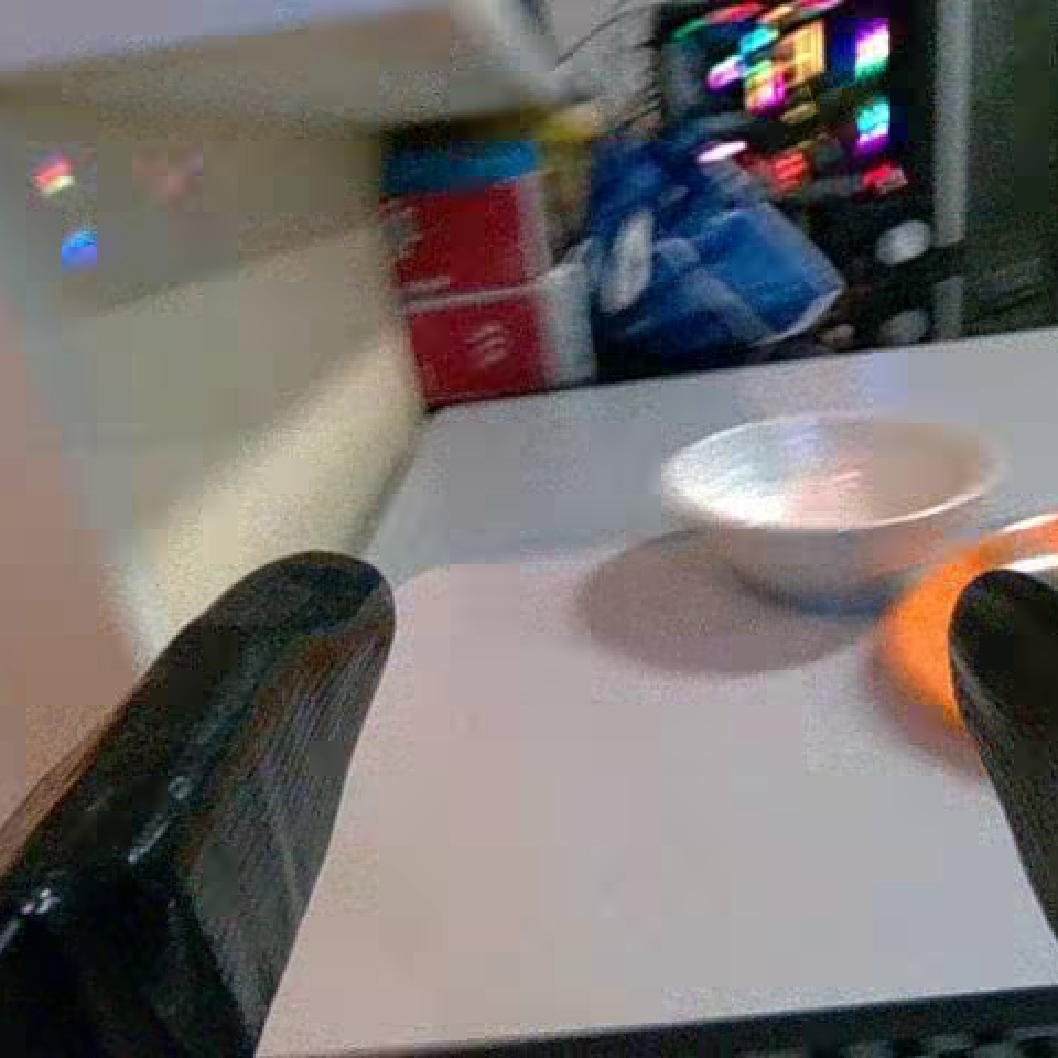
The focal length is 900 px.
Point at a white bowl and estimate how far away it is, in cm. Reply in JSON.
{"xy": [834, 497], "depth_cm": 50.1}
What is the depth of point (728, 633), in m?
0.437
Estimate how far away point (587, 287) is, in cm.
93.7
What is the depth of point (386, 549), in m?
0.586
